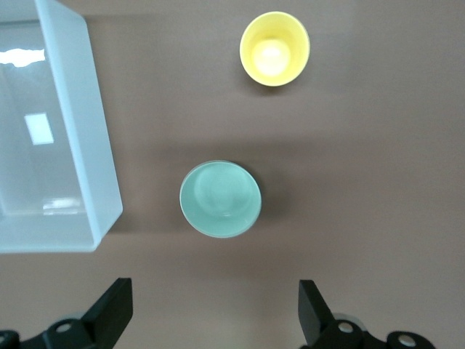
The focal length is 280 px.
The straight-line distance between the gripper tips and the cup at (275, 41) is 34 centimeters.
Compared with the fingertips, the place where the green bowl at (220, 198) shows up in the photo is higher.
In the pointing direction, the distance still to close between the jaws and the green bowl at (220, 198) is 30 centimeters.
